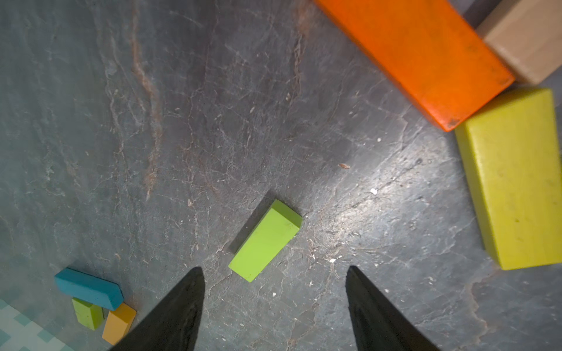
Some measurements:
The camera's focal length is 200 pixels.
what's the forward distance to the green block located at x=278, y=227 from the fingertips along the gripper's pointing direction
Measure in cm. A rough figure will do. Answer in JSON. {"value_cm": 5}
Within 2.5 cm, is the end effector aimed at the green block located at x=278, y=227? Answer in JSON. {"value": true}
